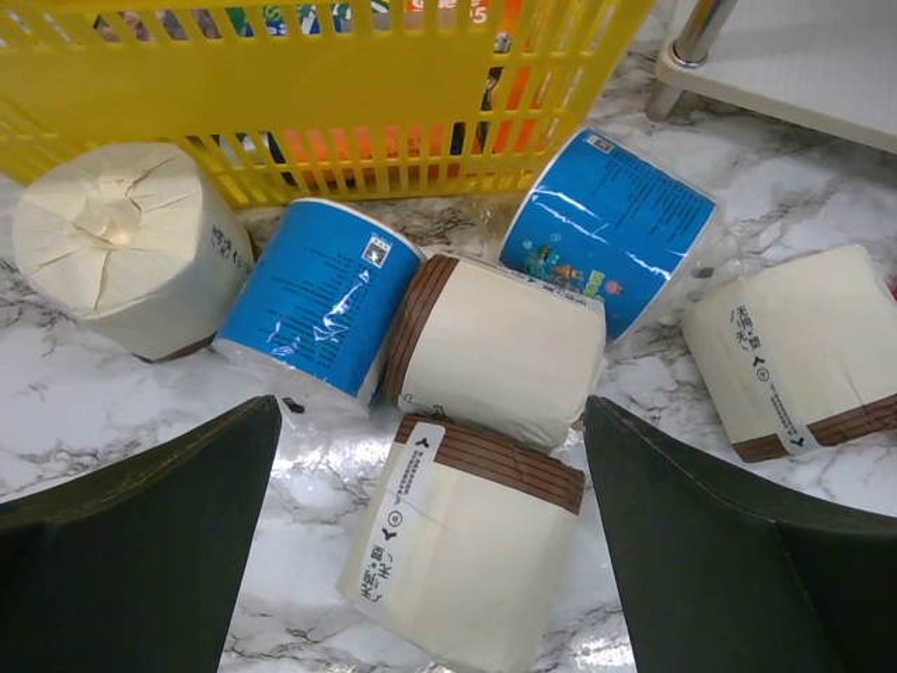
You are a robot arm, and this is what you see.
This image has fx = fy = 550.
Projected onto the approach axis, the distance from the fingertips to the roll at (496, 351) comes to 10.7 cm.
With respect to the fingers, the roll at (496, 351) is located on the right.
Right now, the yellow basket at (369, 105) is 23.4 cm from the gripper tips.
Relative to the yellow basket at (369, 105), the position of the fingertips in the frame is lower.
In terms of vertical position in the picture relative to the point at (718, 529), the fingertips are further up.
